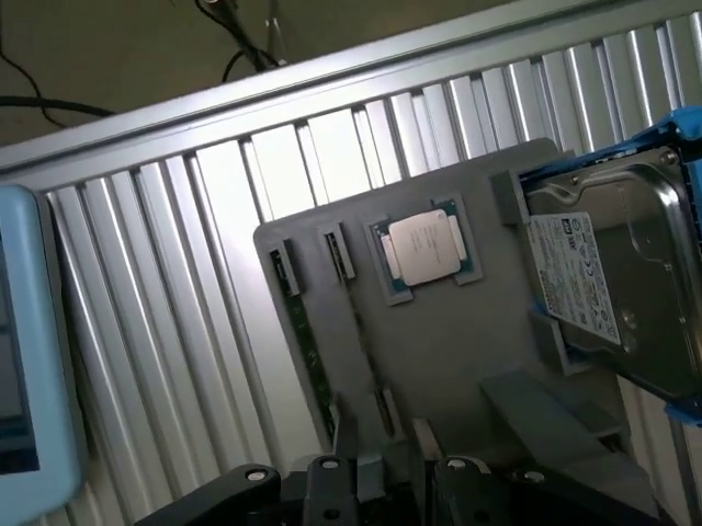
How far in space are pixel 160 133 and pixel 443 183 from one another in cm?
19.7

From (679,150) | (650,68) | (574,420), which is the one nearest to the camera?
(679,150)

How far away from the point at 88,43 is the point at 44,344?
4.023 ft

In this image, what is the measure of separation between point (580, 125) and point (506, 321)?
5.47 inches

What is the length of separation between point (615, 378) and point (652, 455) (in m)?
0.065

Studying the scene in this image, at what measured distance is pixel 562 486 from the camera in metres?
0.098

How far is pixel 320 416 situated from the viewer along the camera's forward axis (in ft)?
0.920

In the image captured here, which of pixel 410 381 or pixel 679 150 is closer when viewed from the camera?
pixel 679 150

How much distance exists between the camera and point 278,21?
1.103m

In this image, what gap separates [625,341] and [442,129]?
0.169 metres

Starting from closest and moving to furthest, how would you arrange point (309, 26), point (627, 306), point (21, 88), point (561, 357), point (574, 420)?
point (627, 306), point (574, 420), point (561, 357), point (309, 26), point (21, 88)

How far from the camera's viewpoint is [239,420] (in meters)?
0.307

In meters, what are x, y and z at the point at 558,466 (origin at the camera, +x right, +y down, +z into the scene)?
(0.083, 0.079, 0.170)

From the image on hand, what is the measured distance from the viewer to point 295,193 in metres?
0.292

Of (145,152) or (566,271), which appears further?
(145,152)

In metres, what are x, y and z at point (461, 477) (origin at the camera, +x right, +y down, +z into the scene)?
(0.027, 0.051, 0.104)

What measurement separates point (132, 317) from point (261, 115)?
16.7cm

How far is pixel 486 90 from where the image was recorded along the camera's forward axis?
0.283m

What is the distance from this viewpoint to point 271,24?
43.29 inches

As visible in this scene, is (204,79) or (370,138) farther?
(204,79)

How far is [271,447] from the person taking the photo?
30.9 centimetres

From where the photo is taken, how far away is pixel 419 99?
0.941 ft

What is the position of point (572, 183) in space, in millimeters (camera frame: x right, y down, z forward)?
(102, -39, 197)
